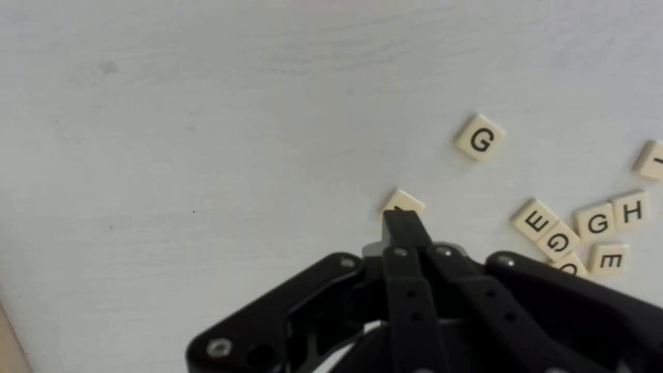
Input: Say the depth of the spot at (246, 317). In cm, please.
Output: Maybe 9.5 cm.
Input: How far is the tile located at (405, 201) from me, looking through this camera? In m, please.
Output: Somewhere near 0.201 m.
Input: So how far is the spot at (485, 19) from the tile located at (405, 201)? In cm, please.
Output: I get 9.4 cm.
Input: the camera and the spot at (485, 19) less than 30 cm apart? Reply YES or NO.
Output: YES
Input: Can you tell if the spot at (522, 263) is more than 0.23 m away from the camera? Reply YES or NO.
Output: NO
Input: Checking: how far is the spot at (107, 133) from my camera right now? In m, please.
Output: About 0.187 m.
